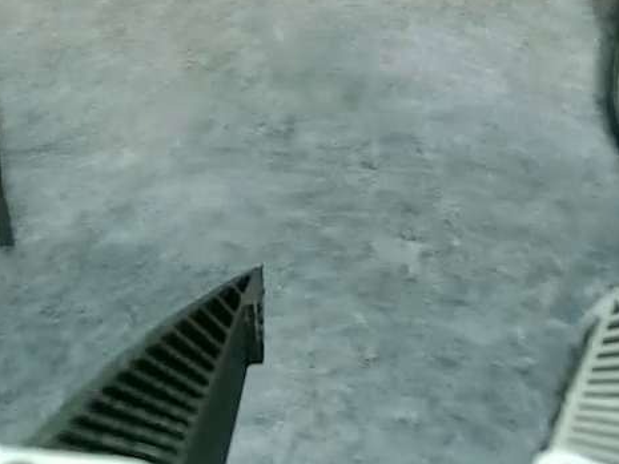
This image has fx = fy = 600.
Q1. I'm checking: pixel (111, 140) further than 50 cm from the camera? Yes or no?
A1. No

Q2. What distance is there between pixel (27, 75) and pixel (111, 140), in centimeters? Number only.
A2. 5.0

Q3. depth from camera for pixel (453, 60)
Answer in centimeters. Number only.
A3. 23.3

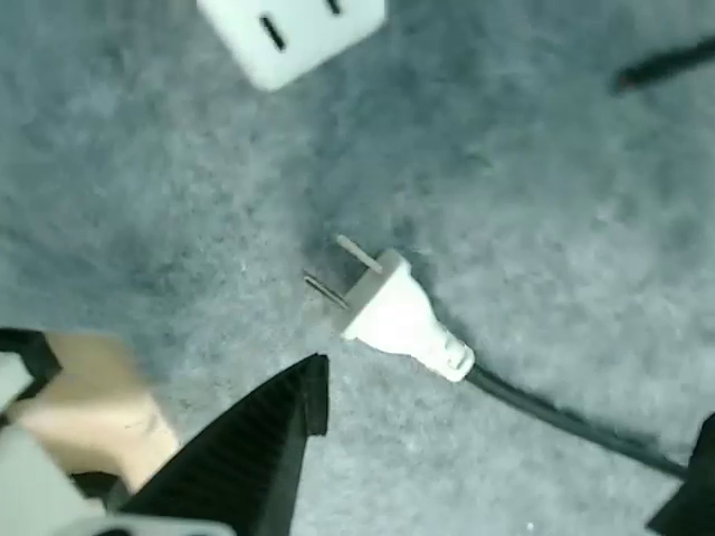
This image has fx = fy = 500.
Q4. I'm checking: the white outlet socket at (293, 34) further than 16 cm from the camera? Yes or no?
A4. No

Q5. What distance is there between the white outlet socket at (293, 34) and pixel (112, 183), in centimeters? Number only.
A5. 5.8

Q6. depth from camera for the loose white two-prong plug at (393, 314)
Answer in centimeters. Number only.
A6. 12.5

